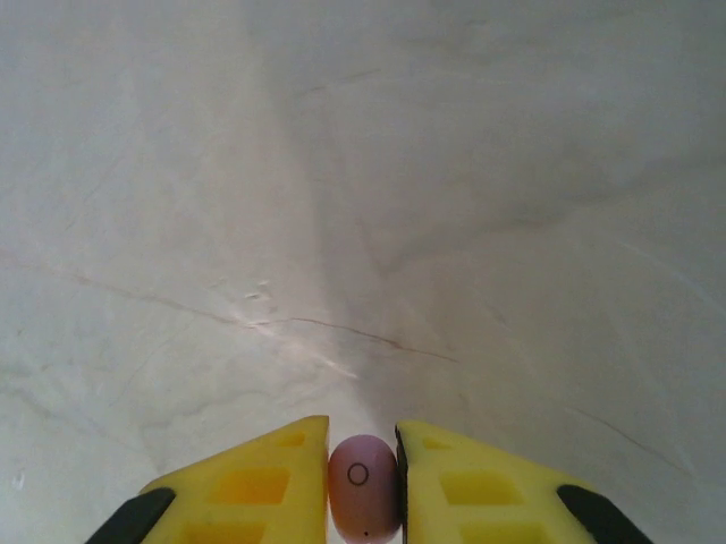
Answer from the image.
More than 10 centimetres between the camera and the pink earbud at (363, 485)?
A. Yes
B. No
B. No
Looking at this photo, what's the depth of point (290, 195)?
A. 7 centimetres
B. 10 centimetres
B. 10 centimetres
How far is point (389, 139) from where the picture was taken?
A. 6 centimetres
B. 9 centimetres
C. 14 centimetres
B. 9 centimetres
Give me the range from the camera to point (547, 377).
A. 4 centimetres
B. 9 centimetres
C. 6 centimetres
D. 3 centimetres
B. 9 centimetres
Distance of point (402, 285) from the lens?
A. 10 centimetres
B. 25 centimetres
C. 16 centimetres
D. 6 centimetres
A. 10 centimetres
